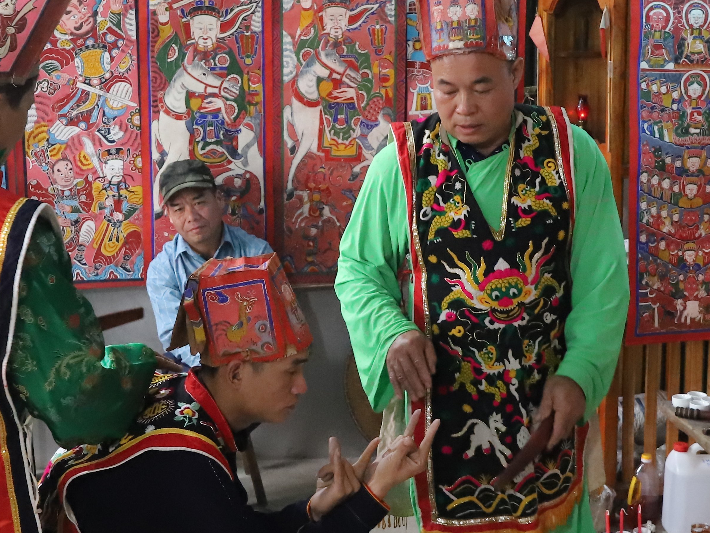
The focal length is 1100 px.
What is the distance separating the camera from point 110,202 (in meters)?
4.77

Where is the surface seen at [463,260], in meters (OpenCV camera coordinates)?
(0.24, -0.01, 2.47)

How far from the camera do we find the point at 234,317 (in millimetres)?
2122

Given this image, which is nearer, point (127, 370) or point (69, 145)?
point (127, 370)

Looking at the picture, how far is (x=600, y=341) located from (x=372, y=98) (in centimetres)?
258

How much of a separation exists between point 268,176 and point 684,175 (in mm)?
1782

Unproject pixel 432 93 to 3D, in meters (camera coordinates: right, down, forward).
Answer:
(0.25, -0.55, 3.50)

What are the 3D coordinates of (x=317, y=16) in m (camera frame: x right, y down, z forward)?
(-0.16, -1.06, 4.74)

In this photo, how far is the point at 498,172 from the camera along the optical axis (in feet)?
8.13

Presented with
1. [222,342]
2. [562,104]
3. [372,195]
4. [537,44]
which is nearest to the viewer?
[222,342]

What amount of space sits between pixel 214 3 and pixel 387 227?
8.03ft

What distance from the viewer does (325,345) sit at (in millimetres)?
4975

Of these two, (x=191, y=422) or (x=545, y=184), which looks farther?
(x=545, y=184)

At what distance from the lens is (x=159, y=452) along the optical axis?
2028 mm

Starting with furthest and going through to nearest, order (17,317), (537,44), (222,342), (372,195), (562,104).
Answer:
1. (562,104)
2. (537,44)
3. (372,195)
4. (222,342)
5. (17,317)

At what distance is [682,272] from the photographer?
158 inches

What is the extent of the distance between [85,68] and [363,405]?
1.85 metres

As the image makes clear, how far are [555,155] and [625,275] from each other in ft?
1.03

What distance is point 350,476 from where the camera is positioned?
215 centimetres

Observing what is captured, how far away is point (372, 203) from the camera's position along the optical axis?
101 inches

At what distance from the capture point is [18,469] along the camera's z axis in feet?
5.96

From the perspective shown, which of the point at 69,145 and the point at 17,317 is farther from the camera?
the point at 69,145

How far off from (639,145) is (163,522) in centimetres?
248
